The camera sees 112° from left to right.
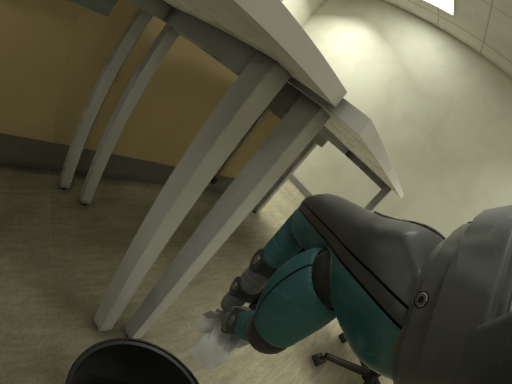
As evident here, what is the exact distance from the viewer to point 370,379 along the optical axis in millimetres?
858

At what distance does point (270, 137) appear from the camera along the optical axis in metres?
0.372

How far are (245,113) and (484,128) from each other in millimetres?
2857

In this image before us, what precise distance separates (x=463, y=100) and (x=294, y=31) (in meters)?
2.937

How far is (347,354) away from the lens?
111.1cm

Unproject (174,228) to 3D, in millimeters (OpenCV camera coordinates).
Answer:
(-132, 59, 409)

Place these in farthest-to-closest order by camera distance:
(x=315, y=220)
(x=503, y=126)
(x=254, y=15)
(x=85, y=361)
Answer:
(x=503, y=126), (x=85, y=361), (x=254, y=15), (x=315, y=220)

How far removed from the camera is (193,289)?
0.891 meters

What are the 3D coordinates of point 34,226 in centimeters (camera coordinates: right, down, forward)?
(-68.5, 10.7, 60.2)

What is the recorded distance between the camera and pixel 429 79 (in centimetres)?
223.2

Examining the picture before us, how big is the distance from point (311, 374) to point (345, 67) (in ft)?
10.141

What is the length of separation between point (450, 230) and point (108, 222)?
273.8 centimetres

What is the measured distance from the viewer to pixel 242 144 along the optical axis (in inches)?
56.65

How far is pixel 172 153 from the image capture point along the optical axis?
1.172 metres

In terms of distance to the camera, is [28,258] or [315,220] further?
[28,258]

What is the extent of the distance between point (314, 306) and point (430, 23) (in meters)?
3.591

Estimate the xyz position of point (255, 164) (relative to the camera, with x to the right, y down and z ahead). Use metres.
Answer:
(-0.001, -0.040, 0.382)

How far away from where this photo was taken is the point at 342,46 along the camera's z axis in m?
2.833

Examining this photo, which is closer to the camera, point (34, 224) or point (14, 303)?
point (14, 303)

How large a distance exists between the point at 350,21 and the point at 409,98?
1.360 m

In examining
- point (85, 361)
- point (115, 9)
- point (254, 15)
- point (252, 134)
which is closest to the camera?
point (254, 15)

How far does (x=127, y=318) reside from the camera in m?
0.625

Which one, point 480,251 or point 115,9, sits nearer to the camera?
point 480,251
